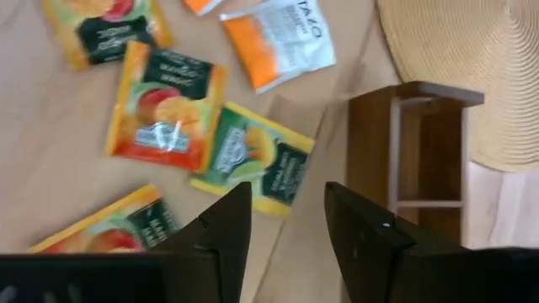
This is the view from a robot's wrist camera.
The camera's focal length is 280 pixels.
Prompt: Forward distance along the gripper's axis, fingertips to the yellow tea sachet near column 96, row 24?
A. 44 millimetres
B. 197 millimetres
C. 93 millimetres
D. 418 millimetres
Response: C

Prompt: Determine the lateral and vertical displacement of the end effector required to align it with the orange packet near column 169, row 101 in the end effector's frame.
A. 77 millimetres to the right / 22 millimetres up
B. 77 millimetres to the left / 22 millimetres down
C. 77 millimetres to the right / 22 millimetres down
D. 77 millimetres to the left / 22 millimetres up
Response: D

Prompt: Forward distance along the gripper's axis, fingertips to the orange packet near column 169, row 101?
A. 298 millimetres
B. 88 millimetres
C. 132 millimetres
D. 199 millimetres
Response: B

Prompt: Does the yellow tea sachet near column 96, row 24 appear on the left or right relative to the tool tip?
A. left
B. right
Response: A

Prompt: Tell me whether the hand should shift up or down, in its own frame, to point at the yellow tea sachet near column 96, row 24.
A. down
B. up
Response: B

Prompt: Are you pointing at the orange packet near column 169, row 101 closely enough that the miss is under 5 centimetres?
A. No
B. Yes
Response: A

